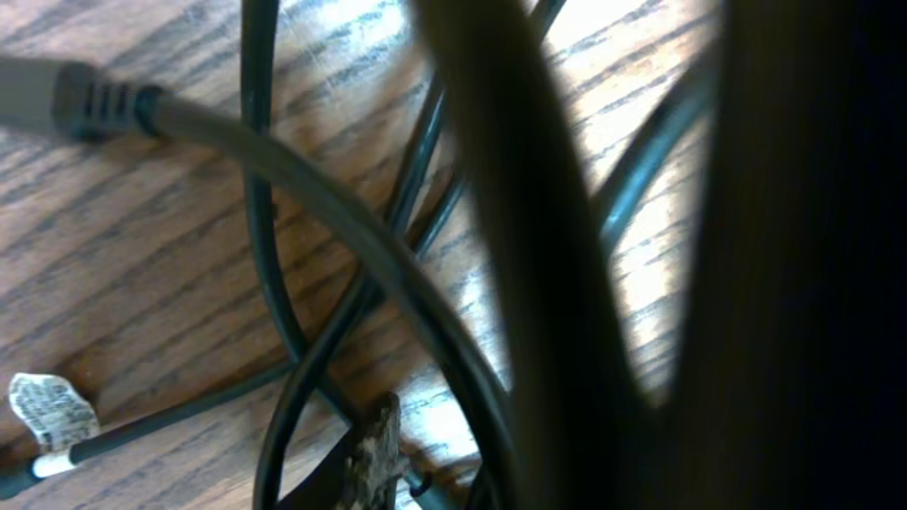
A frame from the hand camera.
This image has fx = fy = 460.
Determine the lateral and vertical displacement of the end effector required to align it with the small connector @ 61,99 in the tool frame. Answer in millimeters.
63mm left / 62mm up
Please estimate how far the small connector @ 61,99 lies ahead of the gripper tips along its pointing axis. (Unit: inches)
around 0.3in
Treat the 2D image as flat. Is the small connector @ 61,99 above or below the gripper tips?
above
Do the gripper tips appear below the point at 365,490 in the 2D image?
no
